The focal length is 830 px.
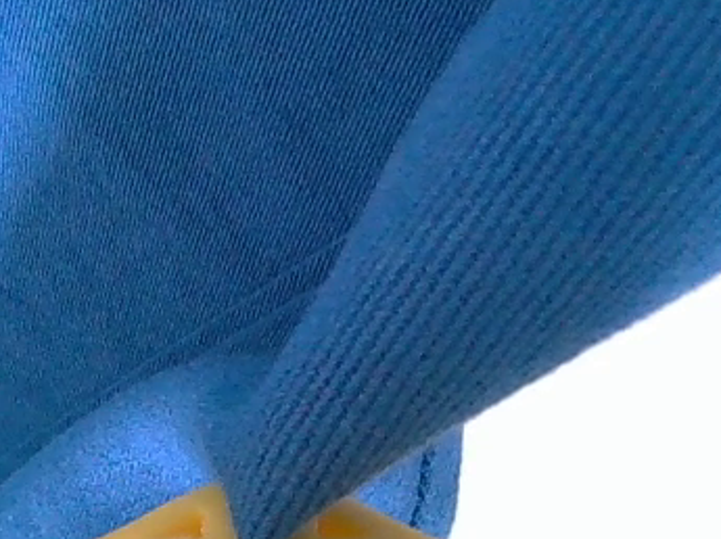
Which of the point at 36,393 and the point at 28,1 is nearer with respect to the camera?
the point at 28,1

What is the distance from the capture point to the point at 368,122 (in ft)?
0.62

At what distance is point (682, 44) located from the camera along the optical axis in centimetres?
7.9

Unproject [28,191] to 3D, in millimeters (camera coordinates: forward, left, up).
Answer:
(218, 92, 22)

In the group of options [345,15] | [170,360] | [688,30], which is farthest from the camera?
[170,360]

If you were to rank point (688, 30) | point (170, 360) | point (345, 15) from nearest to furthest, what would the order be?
point (688, 30) → point (345, 15) → point (170, 360)

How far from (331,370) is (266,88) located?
121 mm

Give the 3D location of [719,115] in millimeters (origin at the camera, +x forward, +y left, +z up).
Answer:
(80, -33, 14)

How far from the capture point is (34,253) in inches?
9.07

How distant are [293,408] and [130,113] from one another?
0.452 ft

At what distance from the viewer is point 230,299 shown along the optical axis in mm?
224

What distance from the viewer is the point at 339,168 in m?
0.20

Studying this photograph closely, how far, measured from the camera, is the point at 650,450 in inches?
8.97

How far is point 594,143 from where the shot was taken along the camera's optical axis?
80mm

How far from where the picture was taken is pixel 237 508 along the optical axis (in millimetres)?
82

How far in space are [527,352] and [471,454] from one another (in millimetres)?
164

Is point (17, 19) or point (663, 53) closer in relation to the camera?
point (663, 53)

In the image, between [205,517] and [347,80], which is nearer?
[205,517]

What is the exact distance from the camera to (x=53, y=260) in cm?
23.0

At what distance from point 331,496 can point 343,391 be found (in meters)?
0.01

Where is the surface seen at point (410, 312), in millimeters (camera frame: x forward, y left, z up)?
(80, -5, -4)

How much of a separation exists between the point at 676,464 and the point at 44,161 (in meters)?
0.18
